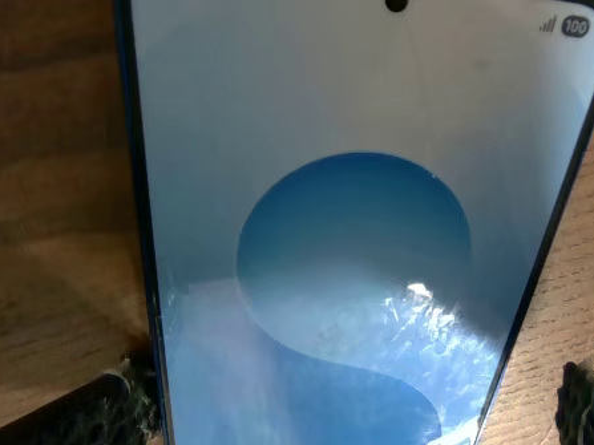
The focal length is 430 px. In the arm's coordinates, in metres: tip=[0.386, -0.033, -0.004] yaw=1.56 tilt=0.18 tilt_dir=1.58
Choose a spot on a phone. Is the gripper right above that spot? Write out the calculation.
Phone: pixel (360, 130)
Going straight down, the gripper lands at: (357, 390)
Error right in the picture: about 0.000 m
Error up in the picture: about 0.057 m
Picture right, in the arm's axes = (cos(yaw), sin(yaw)) = (cos(1.56), sin(1.56)) = (0.011, 1.000)
Picture up, in the arm's axes = (-sin(yaw), cos(yaw)) = (-1.000, 0.011)
Move = error right * picture right + error up * picture up = 0.000 * (0.011, 1.000) + 0.057 * (-1.000, 0.011) = (-0.057, 0.001) m
Goal = tip + move = (0.386, -0.033) + (-0.057, 0.001) = (0.329, -0.032) m
Length of the move = sqrt((-0.057)^2 + 0.001^2) = 0.057 m
Lined up (within 0.02 m)? 0.057 >= 0.02, so no
